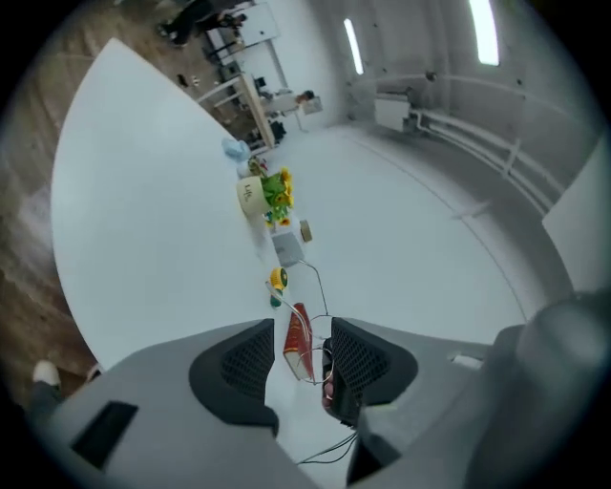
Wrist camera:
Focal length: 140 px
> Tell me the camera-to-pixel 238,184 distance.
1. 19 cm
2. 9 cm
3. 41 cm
3. 41 cm
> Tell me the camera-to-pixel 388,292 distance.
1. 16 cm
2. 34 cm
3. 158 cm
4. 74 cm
4. 74 cm
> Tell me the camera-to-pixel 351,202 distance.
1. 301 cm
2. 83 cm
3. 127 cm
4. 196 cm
3. 127 cm
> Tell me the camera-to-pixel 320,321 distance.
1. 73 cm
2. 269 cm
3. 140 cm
1. 73 cm
